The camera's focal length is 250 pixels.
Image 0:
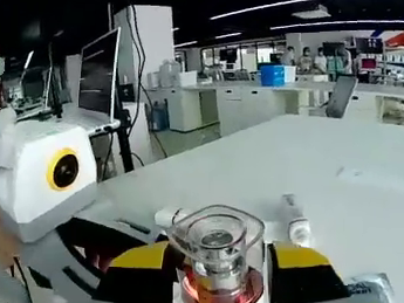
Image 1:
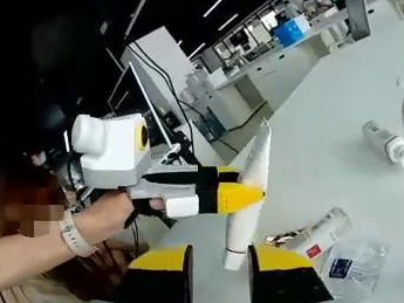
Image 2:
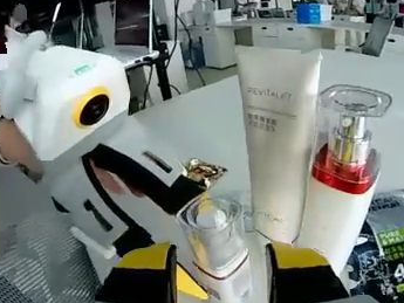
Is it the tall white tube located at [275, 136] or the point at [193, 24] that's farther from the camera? Of the tall white tube located at [275, 136] and the point at [193, 24], the more remote from the camera is the point at [193, 24].
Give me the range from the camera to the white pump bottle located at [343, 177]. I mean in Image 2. The distance from the camera to the white pump bottle located at [343, 177] is 11.6 cm.
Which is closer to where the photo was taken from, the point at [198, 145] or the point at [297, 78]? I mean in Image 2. Out of the point at [198, 145] and the point at [297, 78], closest to the camera is the point at [297, 78].
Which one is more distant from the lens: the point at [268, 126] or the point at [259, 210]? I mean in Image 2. As for the point at [268, 126] and the point at [259, 210], the farther away is the point at [259, 210].
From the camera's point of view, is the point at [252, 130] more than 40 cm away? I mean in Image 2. No
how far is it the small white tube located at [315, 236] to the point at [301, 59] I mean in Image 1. Taking depth into account, the small white tube located at [315, 236] and the point at [301, 59] are 258.7 cm apart.
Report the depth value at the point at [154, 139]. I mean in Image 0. The distance from the camera to the point at [154, 139] comes out to 360.3 cm.
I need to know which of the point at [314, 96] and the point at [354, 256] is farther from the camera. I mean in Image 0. Depth comparison of the point at [314, 96] and the point at [354, 256]: the farther is the point at [314, 96].
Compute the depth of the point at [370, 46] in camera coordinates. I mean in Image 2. The z-distance from the camera to the point at [370, 46] is 155.7 cm.
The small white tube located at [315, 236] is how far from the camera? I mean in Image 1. From where the picture was taken, the small white tube located at [315, 236] is about 22.9 cm away.
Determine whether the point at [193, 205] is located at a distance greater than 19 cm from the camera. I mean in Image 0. Yes
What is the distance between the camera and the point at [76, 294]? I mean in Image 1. From where the picture was taken, the point at [76, 294] is about 48.3 cm away.
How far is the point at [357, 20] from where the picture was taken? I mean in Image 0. In camera coordinates, the point at [357, 20] has a depth of 410.2 cm.
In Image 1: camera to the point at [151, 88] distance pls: The depth of the point at [151, 88] is 431.9 cm.
